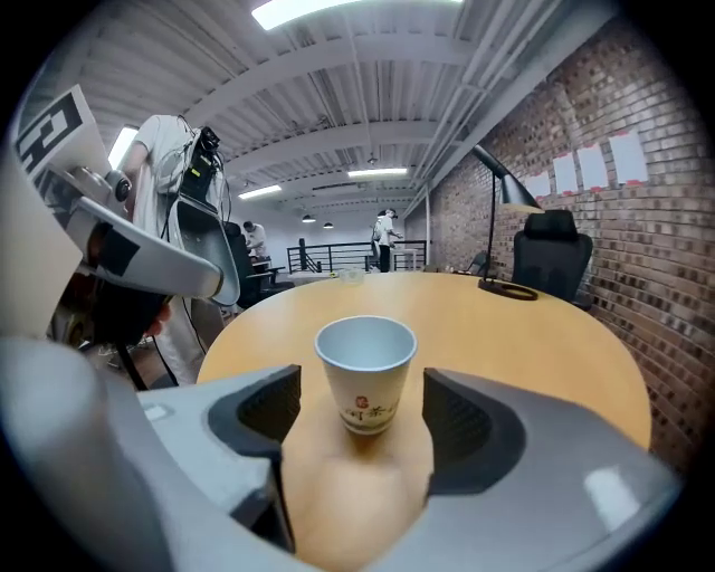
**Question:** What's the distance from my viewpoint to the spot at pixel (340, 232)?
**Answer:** around 5.15 m

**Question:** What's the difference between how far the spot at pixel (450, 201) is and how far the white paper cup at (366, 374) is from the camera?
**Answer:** around 2.97 m

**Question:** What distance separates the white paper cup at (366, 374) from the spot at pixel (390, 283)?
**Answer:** around 0.60 m

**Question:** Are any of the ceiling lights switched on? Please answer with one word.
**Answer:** Yes

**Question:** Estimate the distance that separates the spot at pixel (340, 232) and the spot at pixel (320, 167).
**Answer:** around 2.04 m

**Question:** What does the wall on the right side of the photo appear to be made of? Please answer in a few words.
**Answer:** Brick

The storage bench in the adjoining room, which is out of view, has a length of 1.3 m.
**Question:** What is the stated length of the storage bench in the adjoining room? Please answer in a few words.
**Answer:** 1.3 m

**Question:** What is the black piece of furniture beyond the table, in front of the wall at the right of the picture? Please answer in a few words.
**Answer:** A black office chair

